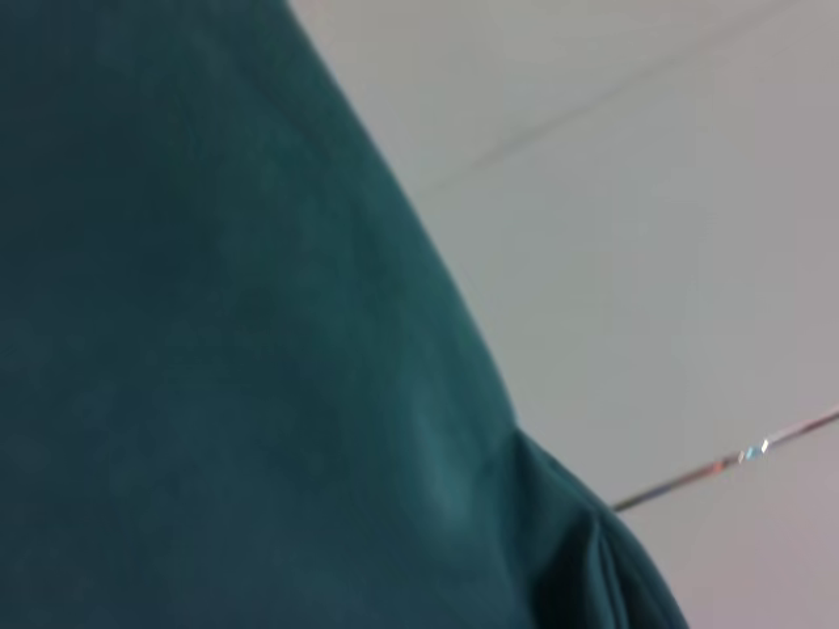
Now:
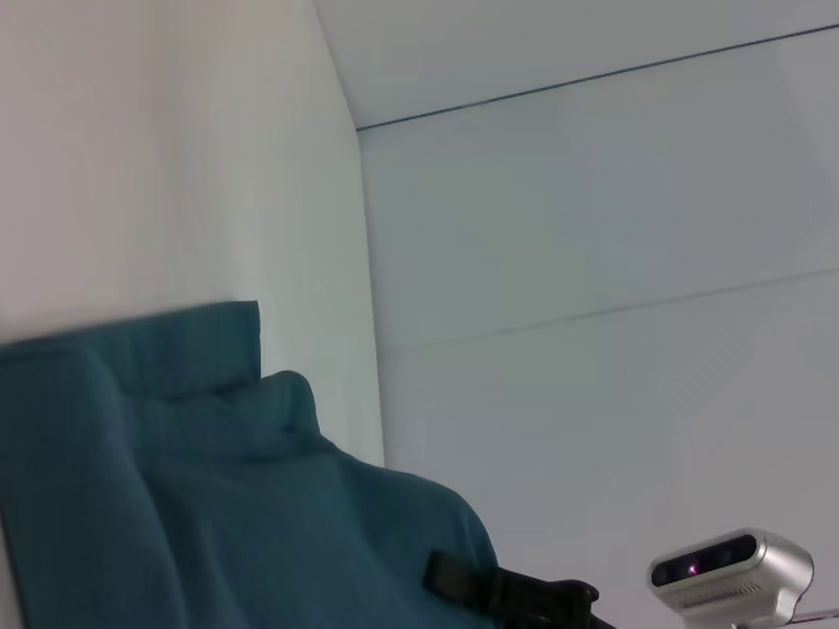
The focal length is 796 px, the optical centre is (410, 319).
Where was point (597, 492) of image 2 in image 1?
[558, 347]
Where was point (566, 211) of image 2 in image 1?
[446, 22]
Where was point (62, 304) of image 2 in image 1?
out of view
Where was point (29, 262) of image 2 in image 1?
out of view
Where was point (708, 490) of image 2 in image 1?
[679, 309]
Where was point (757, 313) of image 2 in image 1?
[692, 78]
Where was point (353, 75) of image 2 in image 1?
out of view
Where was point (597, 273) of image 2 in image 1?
[498, 88]
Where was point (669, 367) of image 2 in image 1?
[605, 178]
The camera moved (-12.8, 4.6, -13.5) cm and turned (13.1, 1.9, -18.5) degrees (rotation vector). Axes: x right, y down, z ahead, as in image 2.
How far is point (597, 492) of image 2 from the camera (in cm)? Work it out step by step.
Same point in image 1: (558, 347)
Lens distortion: small
Without the rotation = (558, 347) rotated by (-13.1, -1.9, 18.5) degrees = (490, 574)
Shift in x = 490 - 597 = -107 px
Pixels from centre = 490 - 410 = 80 px
Depth = (focal length * move right - pixels from centre * move ahead) / shift = (796 * (-12.8) - 80 * (-13.5)) / (-107) = (-10188.8 - (-1080)) / (-107) = -9108.8 / (-107) = 85.1 cm
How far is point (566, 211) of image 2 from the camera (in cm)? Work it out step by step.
Same point in image 1: (446, 22)
Lens distortion: small
Without the rotation = (446, 22) rotated by (-13.1, -1.9, 18.5) degrees = (478, 234)
Shift in x = 478 - 566 = -88 px
Pixels from centre = 478 - 410 = 68 px
Depth = (focal length * move right - pixels from centre * move ahead) / shift = (796 * (-12.8) - 68 * (-13.5)) / (-88) = (-10188.8 - (-918)) / (-88) = -9270.8 / (-88) = 105.3 cm
